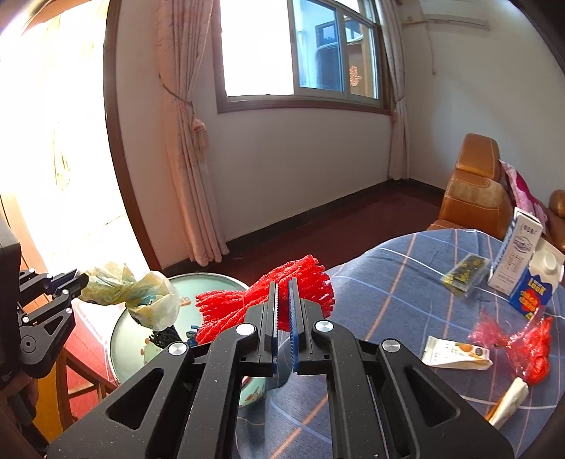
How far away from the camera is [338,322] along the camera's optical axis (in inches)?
8.46

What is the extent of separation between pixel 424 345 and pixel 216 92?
120.1cm

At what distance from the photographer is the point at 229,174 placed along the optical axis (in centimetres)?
115.0

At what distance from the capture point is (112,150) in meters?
0.720

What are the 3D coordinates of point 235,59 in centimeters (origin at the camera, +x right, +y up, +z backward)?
(-24.8, 96.4, -92.0)

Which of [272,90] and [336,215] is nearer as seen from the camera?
[272,90]

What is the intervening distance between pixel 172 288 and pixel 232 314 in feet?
0.481

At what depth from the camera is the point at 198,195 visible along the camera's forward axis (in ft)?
3.092

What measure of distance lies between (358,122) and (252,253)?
1393 millimetres

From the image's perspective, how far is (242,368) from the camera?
6.0cm

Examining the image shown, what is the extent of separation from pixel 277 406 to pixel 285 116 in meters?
1.369

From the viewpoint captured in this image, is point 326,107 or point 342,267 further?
point 326,107

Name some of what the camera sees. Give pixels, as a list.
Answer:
- red mesh netting [314, 286]

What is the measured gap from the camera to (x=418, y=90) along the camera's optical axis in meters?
1.631

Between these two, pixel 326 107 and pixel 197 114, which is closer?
pixel 197 114

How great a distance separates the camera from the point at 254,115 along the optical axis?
3.585ft

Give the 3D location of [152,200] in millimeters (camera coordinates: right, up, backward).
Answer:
(-615, 153, -923)

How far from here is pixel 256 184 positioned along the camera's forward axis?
4.212 ft
